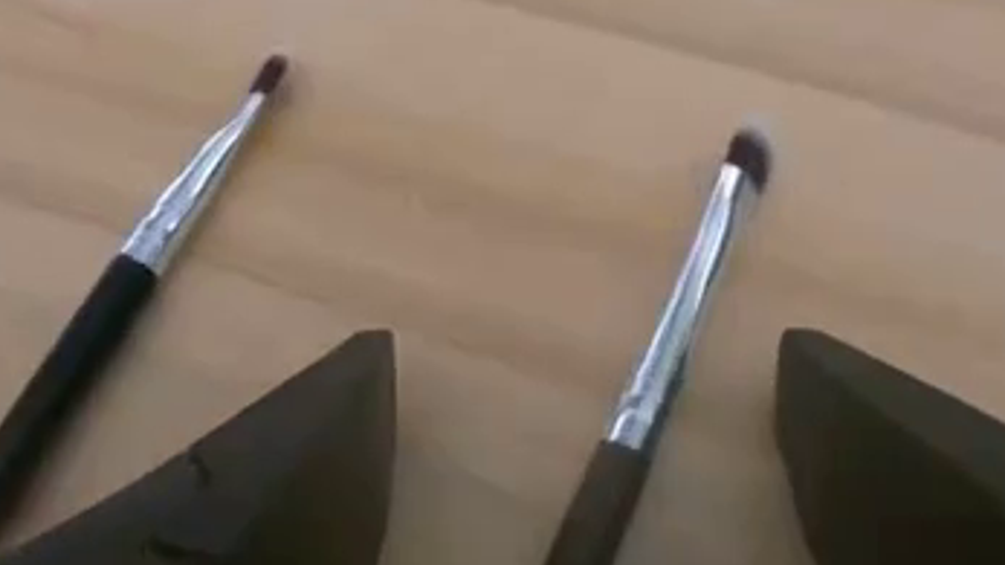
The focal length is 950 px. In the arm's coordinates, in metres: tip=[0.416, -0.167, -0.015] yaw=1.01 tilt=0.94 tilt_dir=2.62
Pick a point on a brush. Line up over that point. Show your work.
Brush: pixel (644, 383)
Where the gripper would land: (598, 371)
Error right in the picture: about 0.005 m
Error up in the picture: about -0.003 m
Picture right, in the arm's axes = (cos(yaw), sin(yaw)) = (cos(1.01), sin(1.01)) = (0.532, 0.847)
Picture up, in the arm's axes = (-sin(yaw), cos(yaw)) = (-0.847, 0.532)
Move = error right * picture right + error up * picture up = 0.005 * (0.532, 0.847) + (-0.003) * (-0.847, 0.532) = (0.005, 0.003) m
Goal = tip + move = (0.416, -0.167) + (0.005, 0.003) = (0.421, -0.164) m
Distance to move = sqrt(0.005^2 + 0.003^2) = 0.006 m
Lined up already (within 0.02 m)? 0.006 < 0.02, so yes
